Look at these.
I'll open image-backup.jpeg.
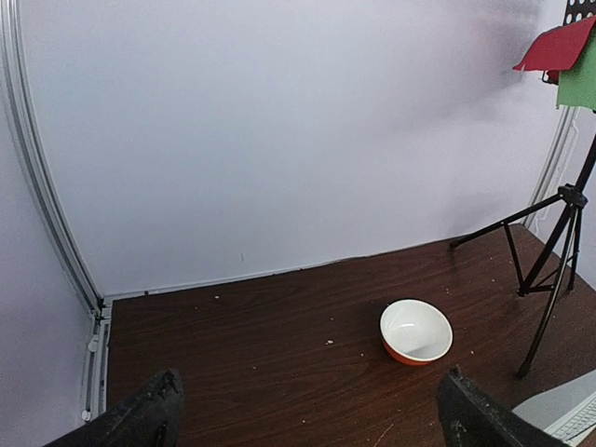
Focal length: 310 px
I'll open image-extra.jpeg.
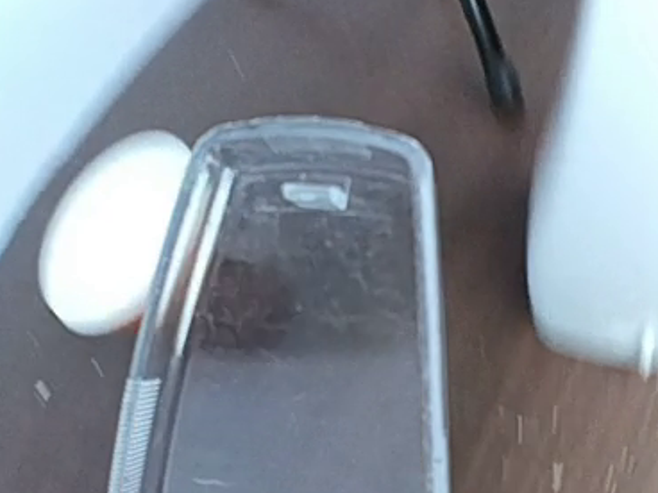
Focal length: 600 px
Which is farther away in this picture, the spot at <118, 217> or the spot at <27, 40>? Farther: the spot at <27, 40>
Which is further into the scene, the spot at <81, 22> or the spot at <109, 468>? Probably the spot at <81, 22>.
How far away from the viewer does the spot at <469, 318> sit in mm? Somewhere near 278 mm.
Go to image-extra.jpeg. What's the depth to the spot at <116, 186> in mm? The depth is 366 mm.
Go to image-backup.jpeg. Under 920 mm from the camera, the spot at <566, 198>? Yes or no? yes
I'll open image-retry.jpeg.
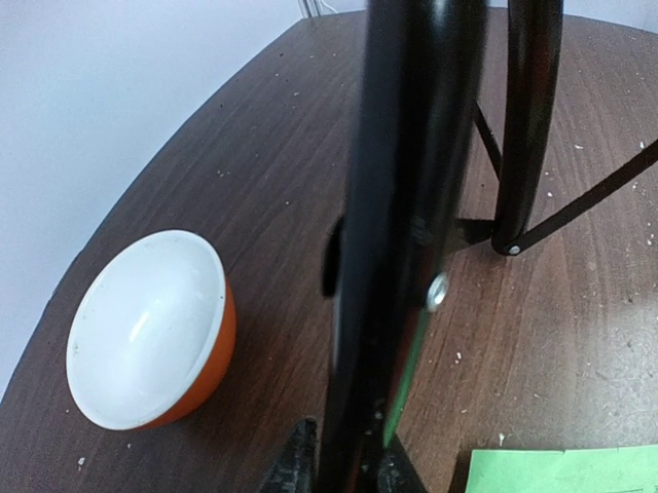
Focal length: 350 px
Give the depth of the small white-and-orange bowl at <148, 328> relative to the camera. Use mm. 198 mm.
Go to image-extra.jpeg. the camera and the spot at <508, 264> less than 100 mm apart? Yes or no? no
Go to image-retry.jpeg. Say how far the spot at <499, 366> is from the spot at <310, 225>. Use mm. Just about 153 mm.
